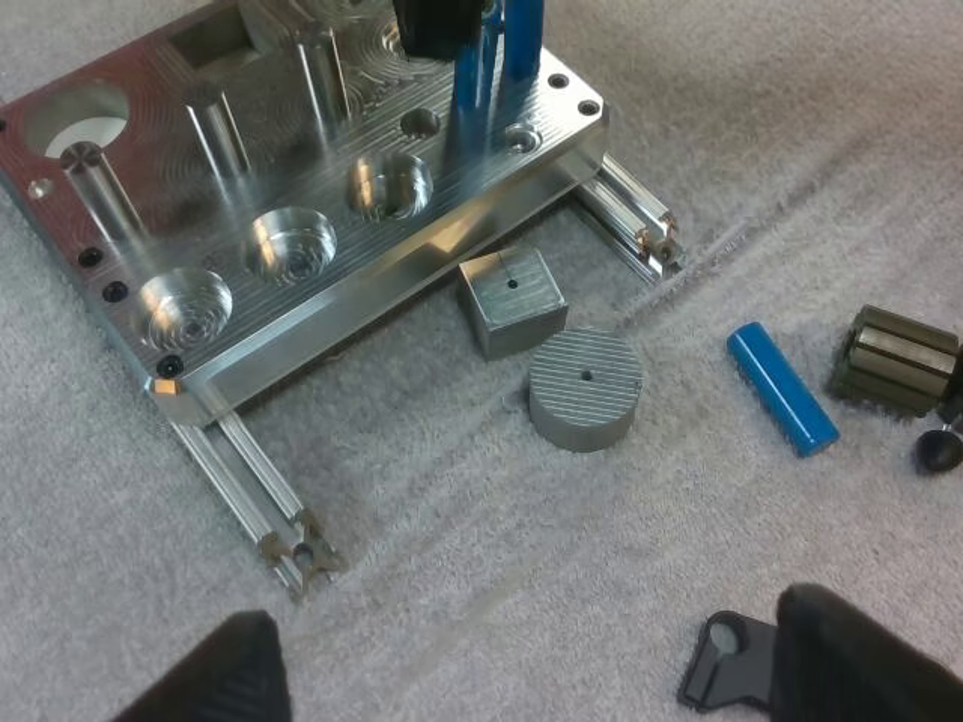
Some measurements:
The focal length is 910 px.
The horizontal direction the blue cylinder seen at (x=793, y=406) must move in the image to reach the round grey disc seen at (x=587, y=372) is left.
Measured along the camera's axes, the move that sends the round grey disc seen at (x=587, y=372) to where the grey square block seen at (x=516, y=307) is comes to 3.1 centimeters to the left, 2.9 centimeters up and 1.4 centimeters forward.
